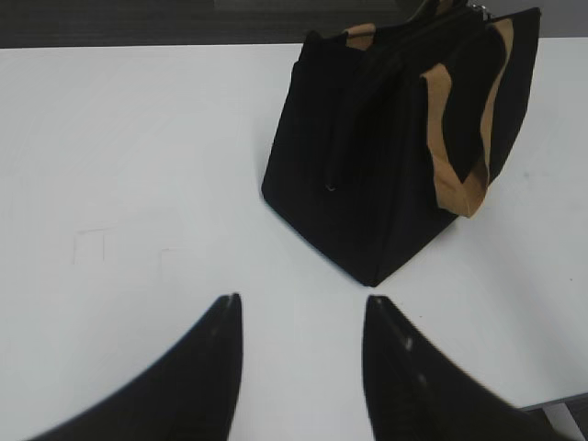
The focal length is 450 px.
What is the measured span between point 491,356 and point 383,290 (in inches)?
4.00

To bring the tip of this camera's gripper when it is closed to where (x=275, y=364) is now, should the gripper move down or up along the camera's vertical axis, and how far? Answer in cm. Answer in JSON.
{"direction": "down", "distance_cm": 9.4}

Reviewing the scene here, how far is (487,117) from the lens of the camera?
341 millimetres

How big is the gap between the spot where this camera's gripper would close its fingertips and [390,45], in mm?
218

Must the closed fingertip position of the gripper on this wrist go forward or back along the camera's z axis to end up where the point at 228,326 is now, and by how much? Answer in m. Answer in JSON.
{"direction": "back", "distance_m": 0.022}

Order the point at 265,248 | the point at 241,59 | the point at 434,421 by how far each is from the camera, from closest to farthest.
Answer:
the point at 434,421, the point at 265,248, the point at 241,59

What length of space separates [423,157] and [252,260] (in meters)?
0.19

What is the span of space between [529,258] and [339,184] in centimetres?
22.3

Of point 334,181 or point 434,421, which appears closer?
point 434,421

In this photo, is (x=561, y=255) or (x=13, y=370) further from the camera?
(x=561, y=255)

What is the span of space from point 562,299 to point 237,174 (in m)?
0.34

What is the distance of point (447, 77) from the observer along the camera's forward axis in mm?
286

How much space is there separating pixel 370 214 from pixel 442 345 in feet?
0.43

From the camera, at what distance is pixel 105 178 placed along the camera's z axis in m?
0.49

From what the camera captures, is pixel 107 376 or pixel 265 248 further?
pixel 265 248

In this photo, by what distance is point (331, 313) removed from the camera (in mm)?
397

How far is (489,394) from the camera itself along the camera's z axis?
7.5 cm

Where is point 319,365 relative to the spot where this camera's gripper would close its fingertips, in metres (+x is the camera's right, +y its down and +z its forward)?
(0.016, 0.095, 0.245)

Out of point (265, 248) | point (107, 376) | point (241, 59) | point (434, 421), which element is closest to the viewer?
point (434, 421)

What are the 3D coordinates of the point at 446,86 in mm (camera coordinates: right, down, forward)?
(96, -77, 290)

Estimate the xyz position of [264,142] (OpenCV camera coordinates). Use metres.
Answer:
(-0.039, -0.078, 0.543)

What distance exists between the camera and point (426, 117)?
0.981 ft

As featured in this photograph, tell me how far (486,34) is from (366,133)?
10.0 centimetres

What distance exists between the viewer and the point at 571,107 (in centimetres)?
61.9

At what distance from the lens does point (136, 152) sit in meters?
0.52

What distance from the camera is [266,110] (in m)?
0.59

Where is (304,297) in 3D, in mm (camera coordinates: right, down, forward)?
(8, 81, 407)
